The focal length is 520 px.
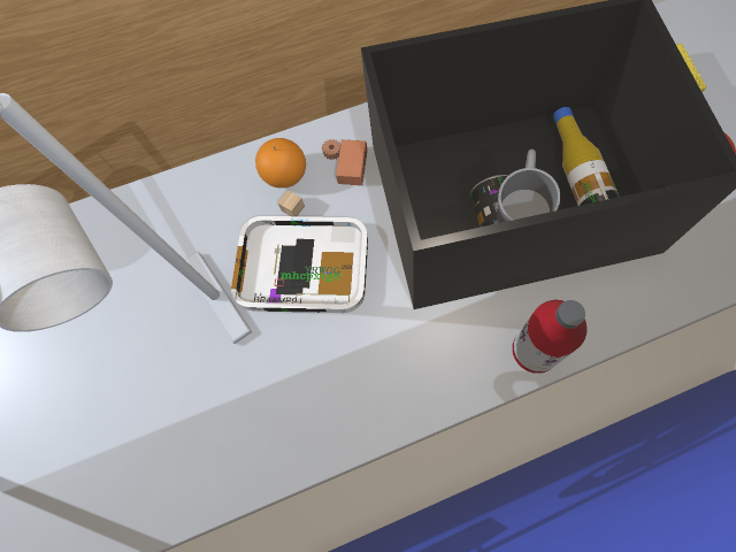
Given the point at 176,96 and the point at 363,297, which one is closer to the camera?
the point at 363,297

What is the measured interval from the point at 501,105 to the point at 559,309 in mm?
411

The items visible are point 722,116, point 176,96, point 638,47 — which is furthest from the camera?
point 176,96

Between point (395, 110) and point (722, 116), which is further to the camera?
point (722, 116)

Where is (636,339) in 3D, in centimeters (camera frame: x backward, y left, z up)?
(-73.2, -39.3, -9.3)

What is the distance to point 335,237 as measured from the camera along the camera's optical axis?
2.719ft

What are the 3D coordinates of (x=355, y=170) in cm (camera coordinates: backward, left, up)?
(-84.0, 1.8, 17.0)

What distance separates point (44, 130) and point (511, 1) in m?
1.19

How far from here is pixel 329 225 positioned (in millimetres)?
836

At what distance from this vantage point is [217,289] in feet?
2.64

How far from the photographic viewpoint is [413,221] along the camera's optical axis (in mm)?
586

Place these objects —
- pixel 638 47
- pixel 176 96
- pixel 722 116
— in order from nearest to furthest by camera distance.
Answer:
pixel 638 47, pixel 722 116, pixel 176 96

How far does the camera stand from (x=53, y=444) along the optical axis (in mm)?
753

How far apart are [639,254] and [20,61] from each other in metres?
1.13

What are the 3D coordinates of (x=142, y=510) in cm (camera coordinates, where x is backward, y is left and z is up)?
(-71.1, 29.8, -31.1)

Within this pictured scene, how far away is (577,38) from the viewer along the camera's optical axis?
72.3 cm

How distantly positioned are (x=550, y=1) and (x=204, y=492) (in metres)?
1.36

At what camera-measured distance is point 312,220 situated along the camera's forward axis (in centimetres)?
82.5

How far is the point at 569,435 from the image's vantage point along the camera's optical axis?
1.52 meters

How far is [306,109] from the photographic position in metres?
1.36

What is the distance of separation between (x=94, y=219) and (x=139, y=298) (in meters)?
0.17

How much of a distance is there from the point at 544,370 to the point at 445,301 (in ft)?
0.57
